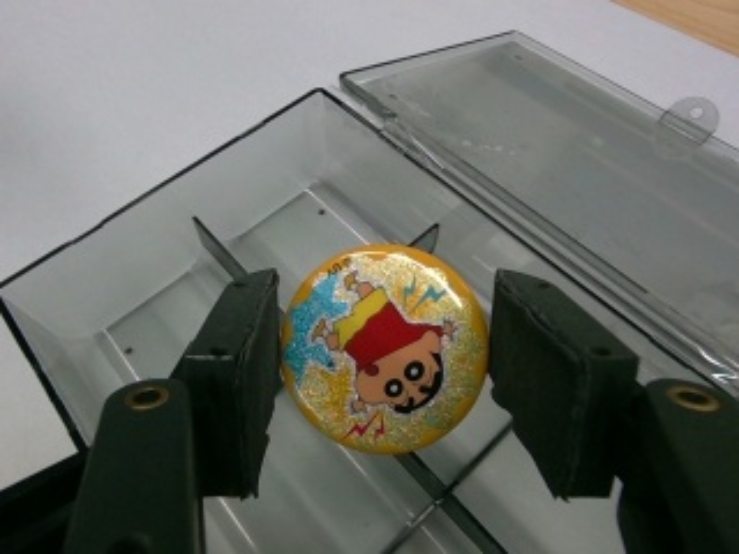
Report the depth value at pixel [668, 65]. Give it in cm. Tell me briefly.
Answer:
It's 24.5cm away.
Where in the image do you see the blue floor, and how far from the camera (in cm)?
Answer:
I can't spot any blue floor.
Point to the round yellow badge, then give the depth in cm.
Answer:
[384, 345], 8.9cm
